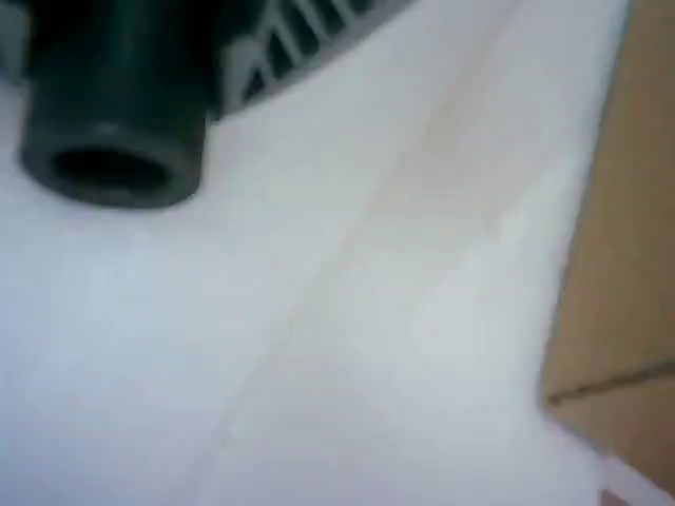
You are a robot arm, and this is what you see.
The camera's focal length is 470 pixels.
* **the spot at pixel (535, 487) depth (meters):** 0.134
